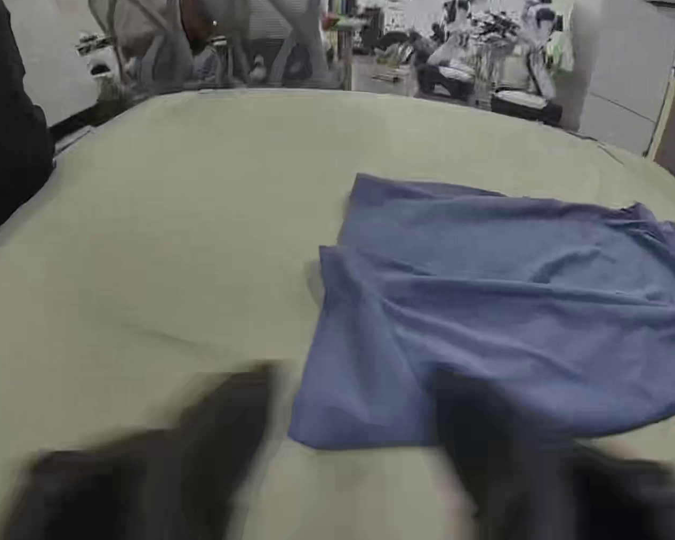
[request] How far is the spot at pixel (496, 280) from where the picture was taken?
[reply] Around 24.0 cm.
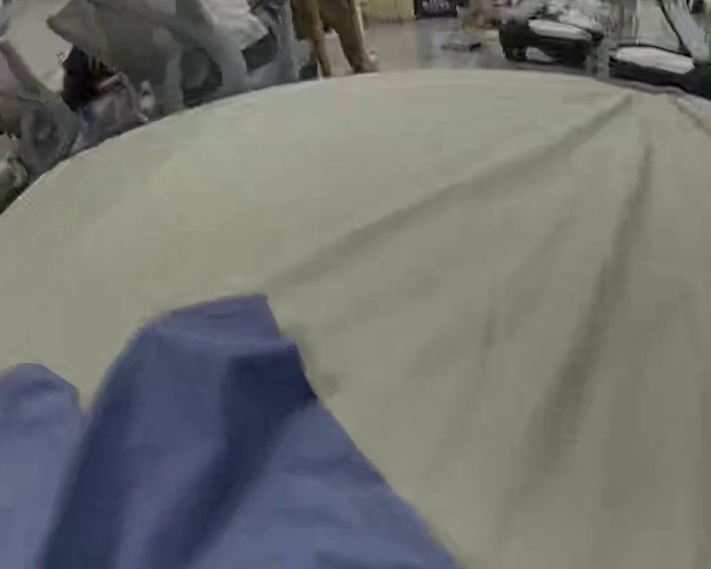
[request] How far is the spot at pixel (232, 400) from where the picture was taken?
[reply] Around 15.9 cm.
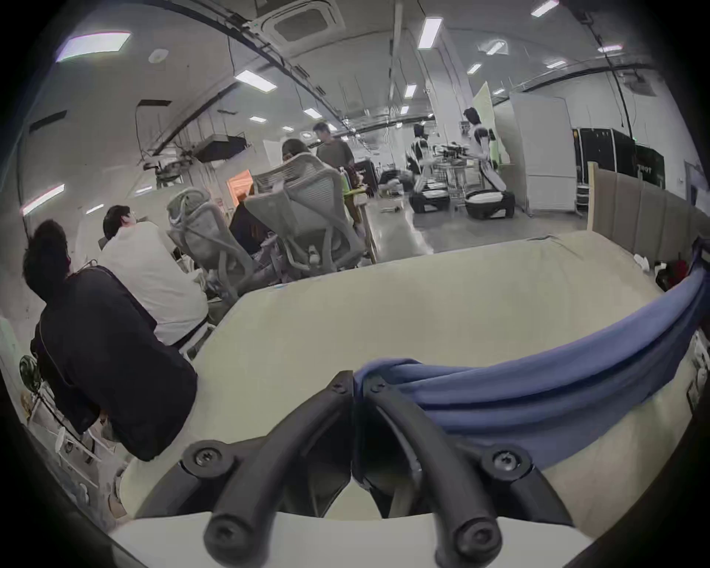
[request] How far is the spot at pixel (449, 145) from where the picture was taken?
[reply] Around 216.3 cm.
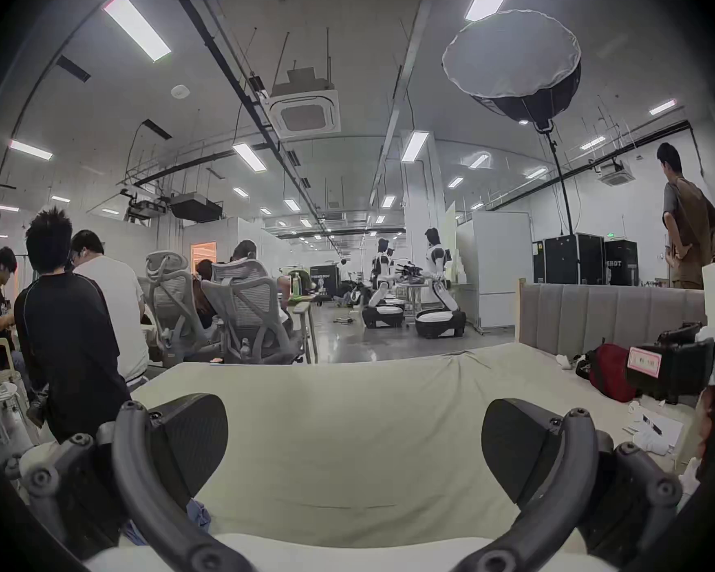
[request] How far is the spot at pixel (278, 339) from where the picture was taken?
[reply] Around 137.1 cm.
